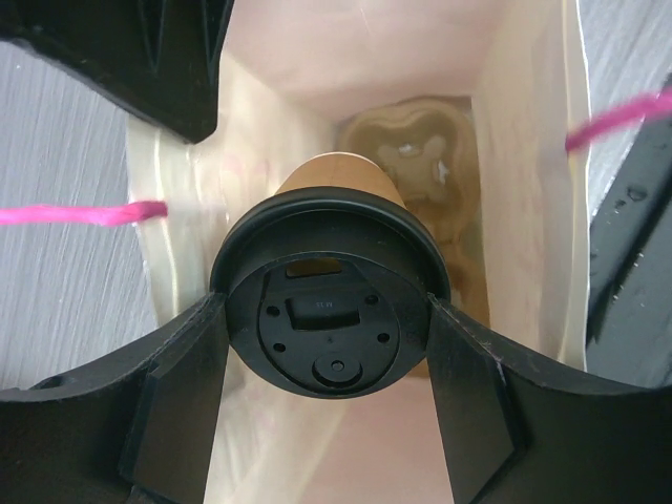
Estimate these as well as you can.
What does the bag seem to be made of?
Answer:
Paper, by the look of it
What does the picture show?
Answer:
A black gripper holds a cup with a black lid over or inside an open pale bag with pink handles.
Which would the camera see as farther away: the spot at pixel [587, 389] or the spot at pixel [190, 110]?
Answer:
The spot at pixel [190, 110] is further away.
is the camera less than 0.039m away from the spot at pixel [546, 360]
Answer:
nope
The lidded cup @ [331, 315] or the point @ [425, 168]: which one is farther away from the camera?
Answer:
Farther: the point @ [425, 168]
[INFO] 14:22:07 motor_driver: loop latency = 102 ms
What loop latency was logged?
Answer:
102 ms
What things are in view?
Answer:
Black-lidded cup, open bag, pink handles, gripper
